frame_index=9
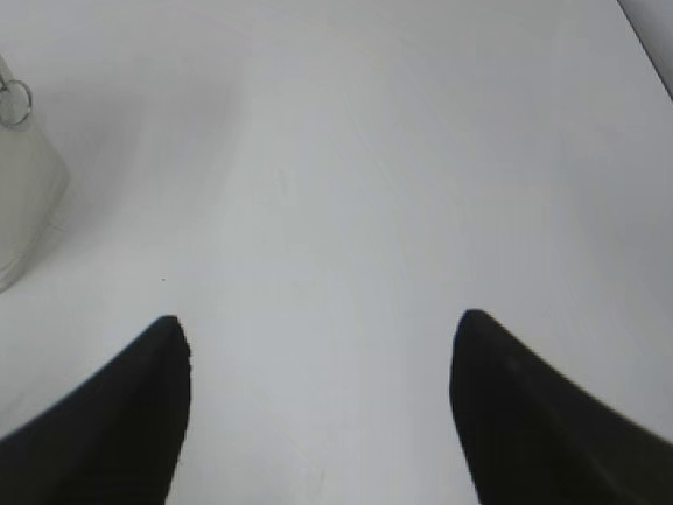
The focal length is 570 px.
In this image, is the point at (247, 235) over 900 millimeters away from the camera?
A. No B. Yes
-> A. No
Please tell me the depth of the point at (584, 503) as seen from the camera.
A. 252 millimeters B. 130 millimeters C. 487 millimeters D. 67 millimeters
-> D. 67 millimeters
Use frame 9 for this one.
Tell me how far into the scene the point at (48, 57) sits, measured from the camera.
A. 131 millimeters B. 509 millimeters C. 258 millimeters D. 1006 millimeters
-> B. 509 millimeters
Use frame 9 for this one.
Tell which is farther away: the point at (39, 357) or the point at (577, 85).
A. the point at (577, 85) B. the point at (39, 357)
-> A. the point at (577, 85)
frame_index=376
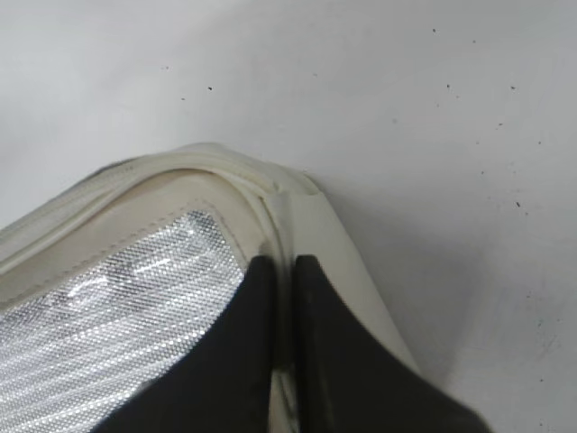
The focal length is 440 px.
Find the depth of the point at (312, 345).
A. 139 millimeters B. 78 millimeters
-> B. 78 millimeters
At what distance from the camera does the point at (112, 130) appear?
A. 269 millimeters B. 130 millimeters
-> A. 269 millimeters
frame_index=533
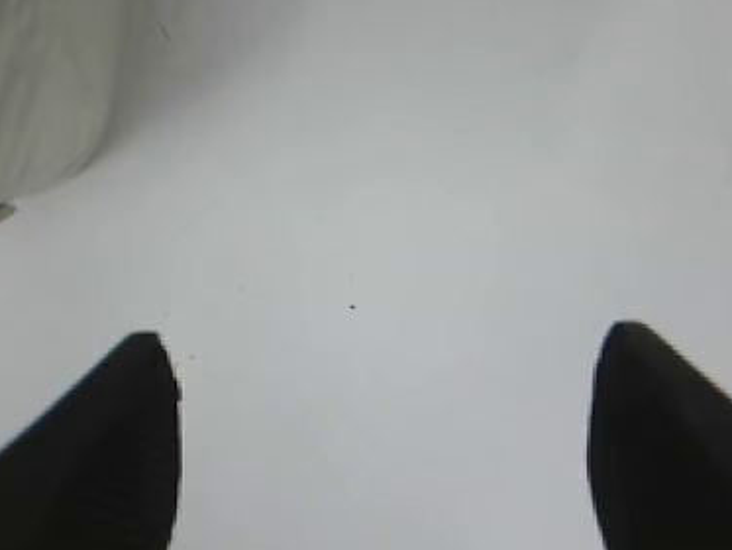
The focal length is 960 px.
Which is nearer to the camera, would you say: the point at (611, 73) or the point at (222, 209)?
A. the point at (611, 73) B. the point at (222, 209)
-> A. the point at (611, 73)
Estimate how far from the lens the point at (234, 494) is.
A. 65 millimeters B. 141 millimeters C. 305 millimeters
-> C. 305 millimeters
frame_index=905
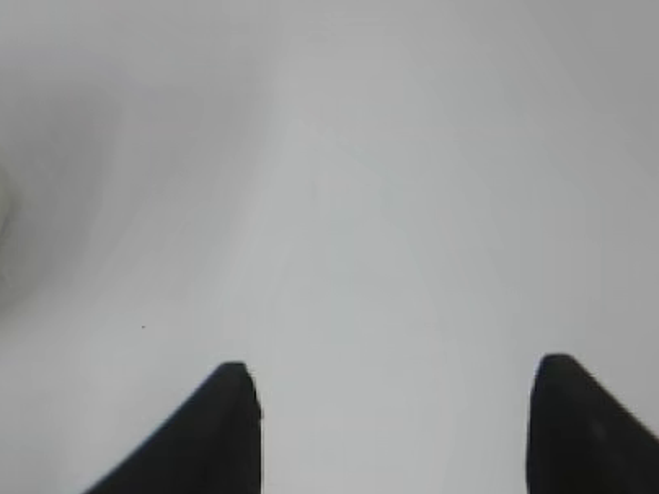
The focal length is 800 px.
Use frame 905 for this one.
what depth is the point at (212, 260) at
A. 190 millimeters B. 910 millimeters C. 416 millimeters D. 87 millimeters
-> C. 416 millimeters
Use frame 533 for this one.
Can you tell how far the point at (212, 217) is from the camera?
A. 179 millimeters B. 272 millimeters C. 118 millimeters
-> B. 272 millimeters
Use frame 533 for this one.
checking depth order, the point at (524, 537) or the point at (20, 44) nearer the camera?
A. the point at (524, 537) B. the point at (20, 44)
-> B. the point at (20, 44)
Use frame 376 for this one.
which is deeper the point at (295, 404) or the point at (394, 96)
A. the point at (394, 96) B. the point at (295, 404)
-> A. the point at (394, 96)
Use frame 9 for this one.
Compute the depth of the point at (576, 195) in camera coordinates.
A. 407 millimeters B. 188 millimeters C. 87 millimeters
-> A. 407 millimeters
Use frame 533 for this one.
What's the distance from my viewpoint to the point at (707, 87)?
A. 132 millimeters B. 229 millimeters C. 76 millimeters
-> B. 229 millimeters
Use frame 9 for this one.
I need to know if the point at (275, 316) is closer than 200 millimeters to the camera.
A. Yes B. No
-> B. No
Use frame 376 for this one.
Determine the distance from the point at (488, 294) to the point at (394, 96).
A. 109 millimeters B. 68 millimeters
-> A. 109 millimeters
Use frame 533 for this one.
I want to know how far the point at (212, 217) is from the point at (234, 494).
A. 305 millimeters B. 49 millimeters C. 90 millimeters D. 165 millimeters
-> C. 90 millimeters
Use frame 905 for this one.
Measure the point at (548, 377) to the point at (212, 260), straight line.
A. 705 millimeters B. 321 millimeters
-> B. 321 millimeters
